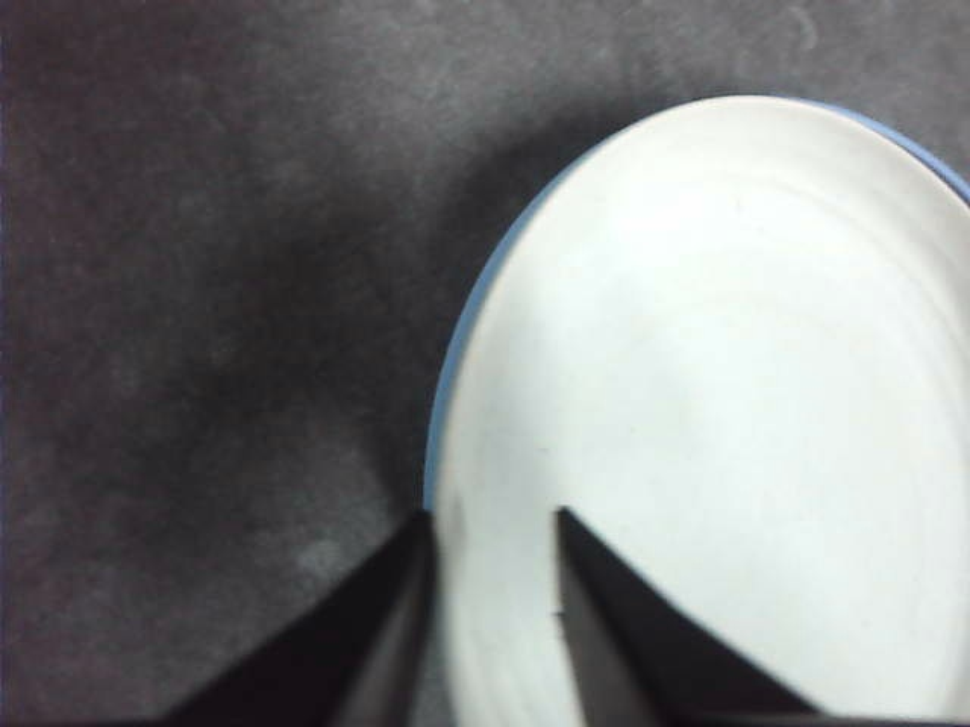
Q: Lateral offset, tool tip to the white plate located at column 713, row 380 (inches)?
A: right 2.2 inches
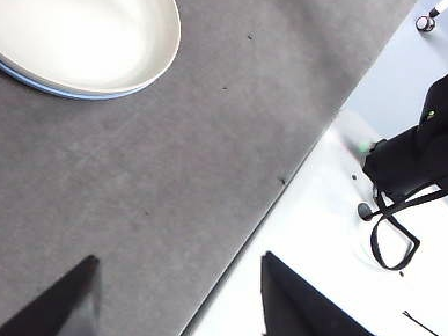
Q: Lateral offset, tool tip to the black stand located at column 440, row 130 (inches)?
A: right 8.8 inches
